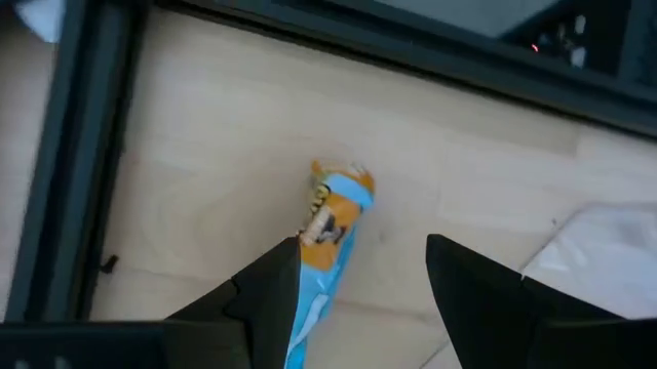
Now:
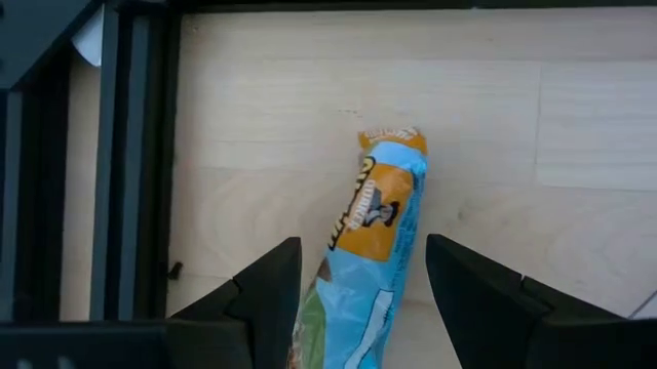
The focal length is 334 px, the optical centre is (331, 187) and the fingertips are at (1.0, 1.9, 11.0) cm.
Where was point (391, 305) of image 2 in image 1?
[325, 305]
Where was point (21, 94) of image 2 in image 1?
out of view
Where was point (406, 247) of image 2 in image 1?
[343, 260]
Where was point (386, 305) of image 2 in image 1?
[321, 305]
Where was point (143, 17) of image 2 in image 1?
[115, 5]
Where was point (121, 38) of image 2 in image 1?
[87, 21]
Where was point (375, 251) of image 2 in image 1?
[322, 262]
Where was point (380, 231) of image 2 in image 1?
[328, 247]
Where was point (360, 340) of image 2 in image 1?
[298, 332]
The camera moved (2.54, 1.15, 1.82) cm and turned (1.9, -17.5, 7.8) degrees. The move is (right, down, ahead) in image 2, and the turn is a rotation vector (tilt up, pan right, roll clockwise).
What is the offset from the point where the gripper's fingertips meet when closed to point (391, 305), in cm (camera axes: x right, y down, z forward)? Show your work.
Same point in image 1: (325, 305)
Lens distortion: small
Without the rotation = (325, 305) rotated by (-1.9, 17.5, -7.8) degrees = (448, 316)
Shift in x = 448 - 391 = 57 px
Pixels from centre = 448 - 331 = 117 px
Depth = (focal length × move right - pixels from centre × move ahead) / shift = (334 × 2.54 - 117 × 1.82) / 57 = (848.36 - 212.94) / 57 = 635.42 / 57 = 11.1 cm
Right of the camera = (x - centre x) × depth / focal length = (391 - 331) × 11.1 / 334 = 2.0 cm
Down from the camera = (y - centre y) × depth / focal length = (305 - 187) × 11.1 / 334 = 3.9 cm
From the fingertips = (right, down, depth) - fingertips = (2.0, 3.9, 11.1) - (1.0, 1.9, 11.0) = (1.0, 2.0, 0.1) cm
Would the fingertips close on that exact spot? no
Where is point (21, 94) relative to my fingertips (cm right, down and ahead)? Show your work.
Same point in image 1: out of view, so can't triangulate
Estimated depth ≈ 13.6 cm
Right of the camera ≈ -12.8 cm
Down from the camera ≈ -3.8 cm
From the fingertips = (right, down, depth) - fingertips = (-12.8, -3.8, 13.6) - (1.0, 1.9, 11.0) = (-13.8, -5.7, 2.6) cm
Would the fingertips close on that exact spot? no
